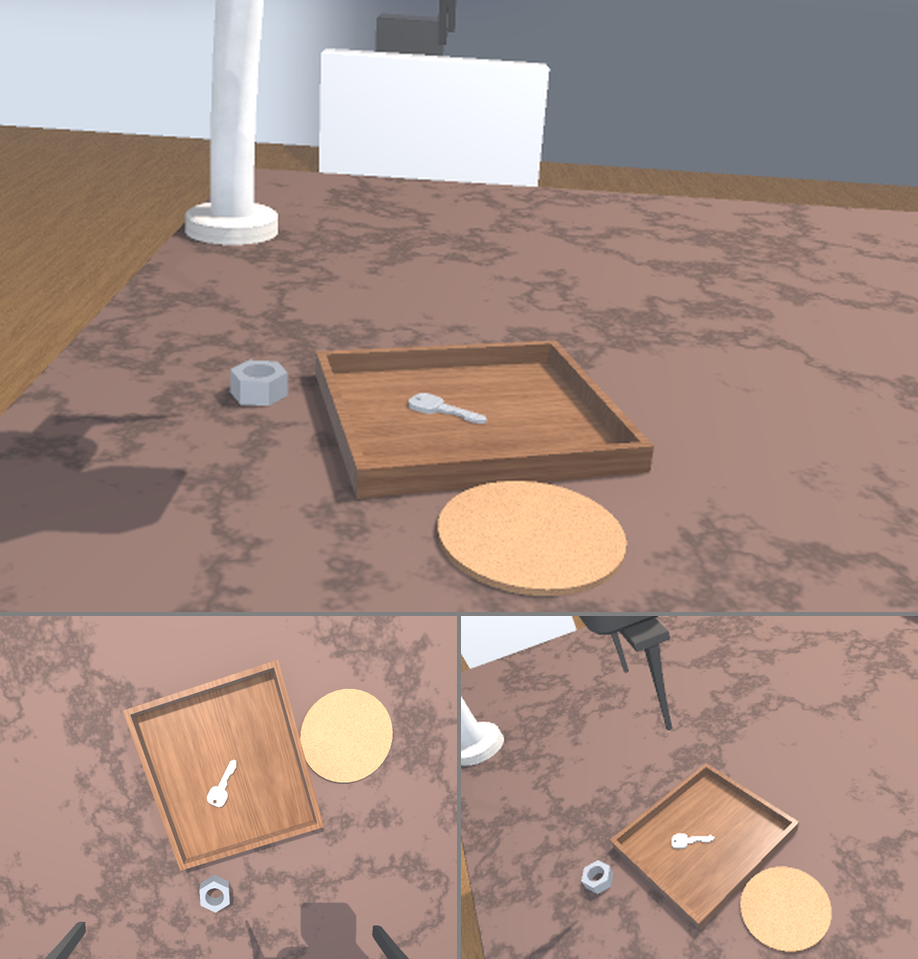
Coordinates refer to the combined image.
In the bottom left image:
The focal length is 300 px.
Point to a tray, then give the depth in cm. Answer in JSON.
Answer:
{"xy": [201, 753], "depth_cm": 32.1}

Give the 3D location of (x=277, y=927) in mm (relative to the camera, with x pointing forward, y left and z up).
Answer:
(357, -58, -164)

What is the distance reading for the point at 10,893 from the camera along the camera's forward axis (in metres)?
0.347

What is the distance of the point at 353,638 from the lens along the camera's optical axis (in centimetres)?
30.8

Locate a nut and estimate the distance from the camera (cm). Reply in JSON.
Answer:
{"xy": [214, 901], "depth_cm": 34.2}

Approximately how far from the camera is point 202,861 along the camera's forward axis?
12.77 inches

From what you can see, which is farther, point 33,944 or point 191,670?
point 33,944

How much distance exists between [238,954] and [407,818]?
0.251 metres

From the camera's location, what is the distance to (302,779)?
12.84 inches

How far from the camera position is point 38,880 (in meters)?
0.345

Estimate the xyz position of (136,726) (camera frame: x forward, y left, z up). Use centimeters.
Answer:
(31.0, 9.4, 6.3)

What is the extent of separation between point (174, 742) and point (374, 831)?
9.52 inches

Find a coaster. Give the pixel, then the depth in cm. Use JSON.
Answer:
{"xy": [346, 735], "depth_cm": 31.9}

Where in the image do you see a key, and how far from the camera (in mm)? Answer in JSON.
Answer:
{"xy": [219, 790], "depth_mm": 324}

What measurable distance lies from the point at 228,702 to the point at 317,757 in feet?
0.362

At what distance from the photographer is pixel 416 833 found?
34.0cm

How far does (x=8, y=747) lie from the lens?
32.2 cm

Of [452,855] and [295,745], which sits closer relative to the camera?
[295,745]

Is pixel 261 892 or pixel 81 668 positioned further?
pixel 261 892

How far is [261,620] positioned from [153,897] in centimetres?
32.1

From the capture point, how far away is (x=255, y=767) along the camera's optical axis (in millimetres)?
324
